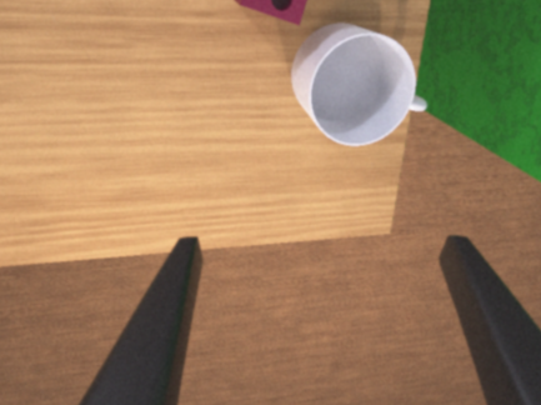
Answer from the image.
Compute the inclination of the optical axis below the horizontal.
61 deg
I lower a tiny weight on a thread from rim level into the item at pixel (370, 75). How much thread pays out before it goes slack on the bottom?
2.9 in
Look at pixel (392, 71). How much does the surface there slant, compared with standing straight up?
0 deg
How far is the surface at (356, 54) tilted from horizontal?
0 deg
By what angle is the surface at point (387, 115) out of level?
90 deg
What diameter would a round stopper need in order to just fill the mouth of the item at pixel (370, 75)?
3.8 in
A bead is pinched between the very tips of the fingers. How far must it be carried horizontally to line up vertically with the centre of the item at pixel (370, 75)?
4.5 in
